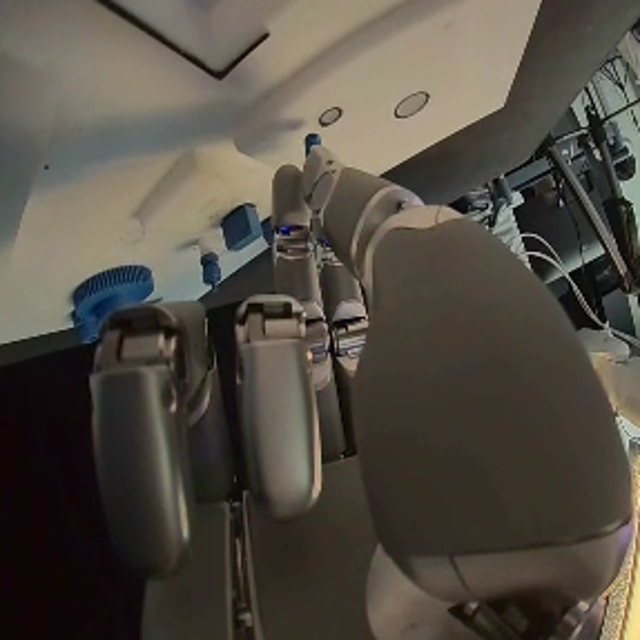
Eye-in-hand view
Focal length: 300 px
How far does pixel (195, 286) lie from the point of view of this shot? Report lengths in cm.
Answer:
About 30.8cm
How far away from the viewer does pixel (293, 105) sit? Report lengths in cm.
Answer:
About 11.9cm
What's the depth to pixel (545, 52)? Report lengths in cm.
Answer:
About 13.6cm
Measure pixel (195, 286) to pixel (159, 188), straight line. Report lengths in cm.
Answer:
About 17.9cm
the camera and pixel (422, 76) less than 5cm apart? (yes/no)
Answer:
No
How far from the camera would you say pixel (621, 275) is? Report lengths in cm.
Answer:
About 43.1cm
